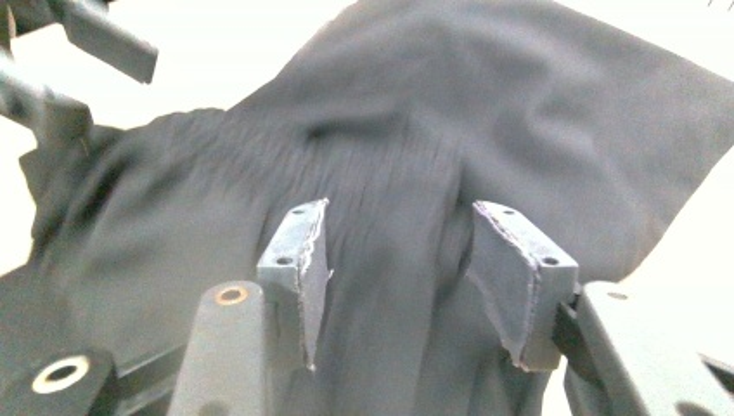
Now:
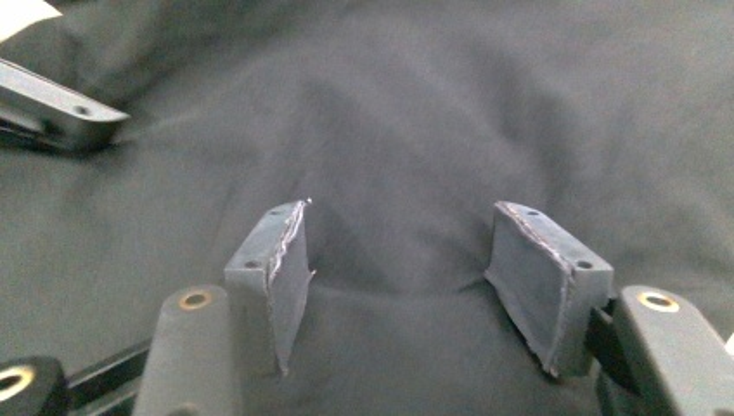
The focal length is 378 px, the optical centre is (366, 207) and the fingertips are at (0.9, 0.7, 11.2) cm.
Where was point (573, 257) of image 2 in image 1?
[541, 253]
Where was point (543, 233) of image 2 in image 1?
[516, 230]
